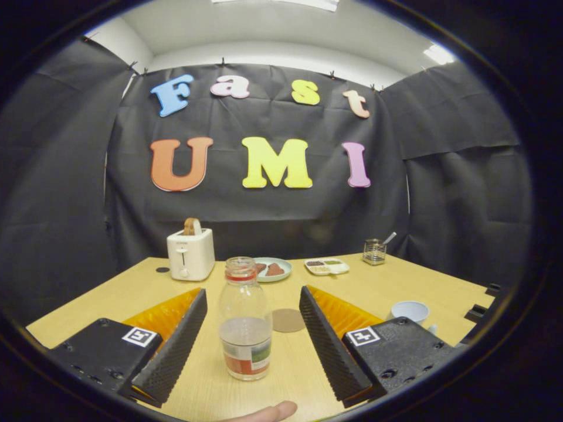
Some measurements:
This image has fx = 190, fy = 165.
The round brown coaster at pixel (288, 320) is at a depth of 31.2 centimeters.
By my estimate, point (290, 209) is 88.2 centimeters from the camera.
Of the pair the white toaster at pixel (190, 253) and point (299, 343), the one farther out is the white toaster at pixel (190, 253).
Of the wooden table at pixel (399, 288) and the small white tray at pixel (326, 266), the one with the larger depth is the small white tray.
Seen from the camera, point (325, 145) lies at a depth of 95.2 centimeters.
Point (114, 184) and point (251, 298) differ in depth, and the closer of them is point (251, 298).
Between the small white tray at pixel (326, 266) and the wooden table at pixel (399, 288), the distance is 27.7 centimeters.
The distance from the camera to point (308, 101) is 94.6 centimeters.
